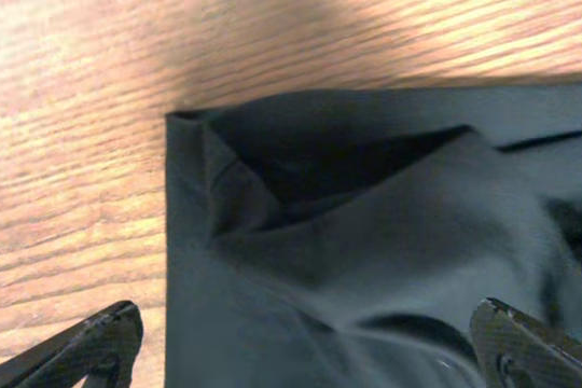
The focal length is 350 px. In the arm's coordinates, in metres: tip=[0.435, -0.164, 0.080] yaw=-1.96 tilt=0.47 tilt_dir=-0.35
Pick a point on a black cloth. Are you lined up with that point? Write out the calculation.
Black cloth: pixel (282, 184)
Spot straight below the gripper: (307, 276)
Error right in the picture ≈ -0.013 m
Error up in the picture ≈ 0.040 m
Picture right, in the arm's axes = (cos(yaw), sin(yaw)) = (cos(-1.96), sin(-1.96)) = (-0.379, -0.925)
Picture up, in the arm's axes = (-sin(yaw), cos(yaw)) = (0.925, -0.379)
Move = error right × picture right + error up × picture up = -0.013 × (-0.379, -0.925) + 0.040 × (0.925, -0.379) = (0.042, -0.003) m
Goal = tip + move = (0.435, -0.164) + (0.042, -0.003) = (0.477, -0.167) m
Length of the move = √(0.042² + (-0.003)²) = 0.042 m
Lined up (within 0.02 m)? 0.042 ≥ 0.02, so no
